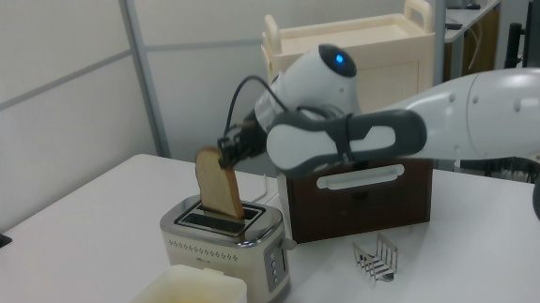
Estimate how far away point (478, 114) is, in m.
0.69
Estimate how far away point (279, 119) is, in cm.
83.8
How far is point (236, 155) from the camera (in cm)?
107.1
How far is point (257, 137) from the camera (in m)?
1.00
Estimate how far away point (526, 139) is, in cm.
67.0
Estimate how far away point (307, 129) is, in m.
0.81
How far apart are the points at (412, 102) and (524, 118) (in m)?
0.14
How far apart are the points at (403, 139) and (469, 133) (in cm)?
8.0
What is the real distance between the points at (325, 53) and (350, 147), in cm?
17.8
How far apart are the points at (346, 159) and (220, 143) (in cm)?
32.5
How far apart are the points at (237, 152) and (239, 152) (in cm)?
0.4
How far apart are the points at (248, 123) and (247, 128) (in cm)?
0.9
